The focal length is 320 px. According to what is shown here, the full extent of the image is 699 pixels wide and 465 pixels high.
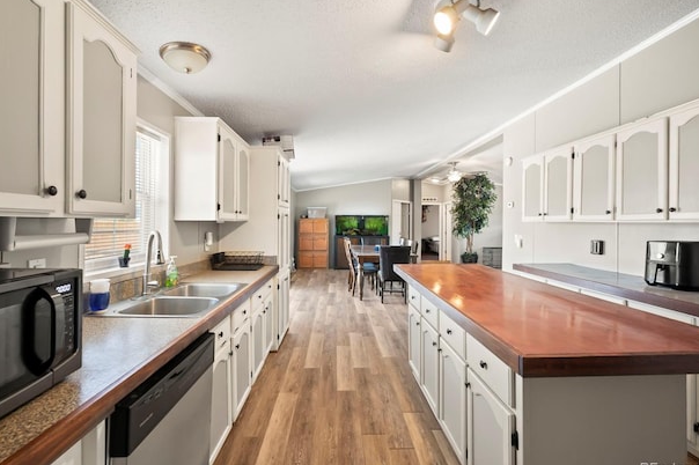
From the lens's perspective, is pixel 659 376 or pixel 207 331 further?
pixel 207 331

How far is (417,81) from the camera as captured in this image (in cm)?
261

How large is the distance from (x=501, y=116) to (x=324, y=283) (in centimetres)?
484

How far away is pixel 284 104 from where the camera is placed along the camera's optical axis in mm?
2834

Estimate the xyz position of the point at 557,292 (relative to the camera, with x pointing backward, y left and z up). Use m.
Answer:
(-1.88, -1.21, -0.35)

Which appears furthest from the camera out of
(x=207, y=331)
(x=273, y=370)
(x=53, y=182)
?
(x=273, y=370)

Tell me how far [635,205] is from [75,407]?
9.90ft

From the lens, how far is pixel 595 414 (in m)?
1.06

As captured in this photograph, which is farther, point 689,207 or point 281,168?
point 281,168

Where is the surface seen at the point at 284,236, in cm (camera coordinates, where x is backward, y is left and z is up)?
(-366, 76, -5)

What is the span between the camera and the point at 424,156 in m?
6.05

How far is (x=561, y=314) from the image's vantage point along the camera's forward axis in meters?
1.42

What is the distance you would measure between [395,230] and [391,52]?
291 inches

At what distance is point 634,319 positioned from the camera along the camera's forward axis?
133 cm

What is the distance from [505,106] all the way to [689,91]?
4.87 ft

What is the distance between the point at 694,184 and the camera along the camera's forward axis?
1.85 metres

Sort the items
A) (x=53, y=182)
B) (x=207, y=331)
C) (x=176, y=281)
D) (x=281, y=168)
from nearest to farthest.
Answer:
(x=53, y=182) < (x=207, y=331) < (x=176, y=281) < (x=281, y=168)

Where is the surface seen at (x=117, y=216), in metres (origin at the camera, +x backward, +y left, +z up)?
(-1.32, 0.97, 0.07)

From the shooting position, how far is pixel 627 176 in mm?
2238

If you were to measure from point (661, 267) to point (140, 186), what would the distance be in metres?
3.41

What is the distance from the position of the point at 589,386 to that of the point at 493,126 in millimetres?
3731

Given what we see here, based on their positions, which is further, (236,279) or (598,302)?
(236,279)

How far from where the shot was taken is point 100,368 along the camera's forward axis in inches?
38.2
